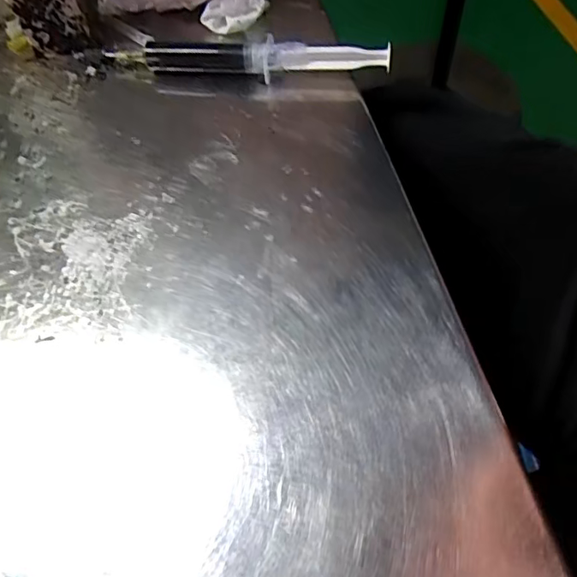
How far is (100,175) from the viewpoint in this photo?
1.013ft

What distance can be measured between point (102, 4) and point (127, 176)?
0.430 ft

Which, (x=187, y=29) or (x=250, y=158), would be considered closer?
(x=250, y=158)

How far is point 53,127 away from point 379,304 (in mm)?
223

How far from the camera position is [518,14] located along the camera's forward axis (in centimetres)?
119.4

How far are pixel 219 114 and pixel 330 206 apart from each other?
0.096m

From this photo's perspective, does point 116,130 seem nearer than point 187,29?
Yes

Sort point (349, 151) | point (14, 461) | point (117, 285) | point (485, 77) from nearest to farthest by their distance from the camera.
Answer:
1. point (14, 461)
2. point (117, 285)
3. point (349, 151)
4. point (485, 77)

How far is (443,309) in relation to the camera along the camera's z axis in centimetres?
25.0

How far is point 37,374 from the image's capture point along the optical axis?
0.841ft

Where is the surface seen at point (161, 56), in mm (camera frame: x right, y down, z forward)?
(-78, -143, 343)

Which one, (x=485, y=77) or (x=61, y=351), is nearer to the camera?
(x=61, y=351)

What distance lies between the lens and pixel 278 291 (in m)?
0.263

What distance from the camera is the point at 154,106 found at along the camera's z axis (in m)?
0.334

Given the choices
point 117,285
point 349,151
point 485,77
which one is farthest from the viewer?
point 485,77

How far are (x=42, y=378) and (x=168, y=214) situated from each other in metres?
0.103

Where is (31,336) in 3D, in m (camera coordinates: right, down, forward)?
(-0.123, 0.023, 0.264)

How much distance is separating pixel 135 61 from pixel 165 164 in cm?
8.8

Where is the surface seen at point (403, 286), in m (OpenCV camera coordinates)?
(0.056, -0.001, 0.256)

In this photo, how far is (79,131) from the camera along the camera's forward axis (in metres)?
0.327

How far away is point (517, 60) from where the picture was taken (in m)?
1.244

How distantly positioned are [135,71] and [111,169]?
85 mm

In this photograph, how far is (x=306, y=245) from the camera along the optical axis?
0.272m
